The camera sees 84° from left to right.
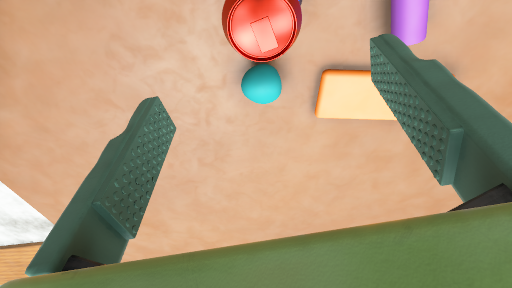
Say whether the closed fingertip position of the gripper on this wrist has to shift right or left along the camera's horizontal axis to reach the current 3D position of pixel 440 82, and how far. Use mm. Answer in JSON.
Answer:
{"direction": "right", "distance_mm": 54}

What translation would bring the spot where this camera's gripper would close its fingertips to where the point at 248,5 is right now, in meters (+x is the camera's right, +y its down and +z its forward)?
(-0.008, -0.069, 0.057)

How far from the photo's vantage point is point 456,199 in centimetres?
58.9

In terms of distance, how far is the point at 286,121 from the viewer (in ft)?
1.534

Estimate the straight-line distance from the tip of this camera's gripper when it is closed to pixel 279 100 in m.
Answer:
0.304

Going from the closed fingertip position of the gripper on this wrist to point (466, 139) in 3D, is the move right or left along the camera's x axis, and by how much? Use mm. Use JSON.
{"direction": "right", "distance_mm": 51}

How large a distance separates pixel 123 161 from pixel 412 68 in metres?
0.110

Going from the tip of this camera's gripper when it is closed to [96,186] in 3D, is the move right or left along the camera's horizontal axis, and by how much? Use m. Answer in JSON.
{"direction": "left", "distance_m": 0.058}

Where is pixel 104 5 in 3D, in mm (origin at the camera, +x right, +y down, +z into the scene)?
(-190, -173, 358)

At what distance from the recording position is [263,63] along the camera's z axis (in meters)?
0.405

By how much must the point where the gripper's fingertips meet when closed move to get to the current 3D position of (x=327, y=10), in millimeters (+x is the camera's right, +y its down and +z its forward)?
(87, -140, 216)

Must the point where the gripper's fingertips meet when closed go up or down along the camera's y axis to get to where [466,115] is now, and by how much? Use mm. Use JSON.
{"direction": "down", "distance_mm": 20}

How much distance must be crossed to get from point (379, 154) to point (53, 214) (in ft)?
2.272

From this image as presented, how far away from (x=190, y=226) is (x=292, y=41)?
546mm

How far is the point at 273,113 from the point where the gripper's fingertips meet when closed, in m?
0.316

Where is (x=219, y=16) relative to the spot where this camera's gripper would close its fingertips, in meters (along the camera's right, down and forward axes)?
(-0.050, -0.135, 0.221)

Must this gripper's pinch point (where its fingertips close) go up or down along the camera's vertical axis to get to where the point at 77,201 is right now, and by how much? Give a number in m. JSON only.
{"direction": "down", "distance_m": 0.047}

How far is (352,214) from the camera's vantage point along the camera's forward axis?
0.623 m

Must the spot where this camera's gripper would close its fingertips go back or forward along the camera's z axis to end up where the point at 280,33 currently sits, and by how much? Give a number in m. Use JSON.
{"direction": "forward", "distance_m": 0.069}

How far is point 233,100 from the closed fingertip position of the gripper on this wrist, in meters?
0.305
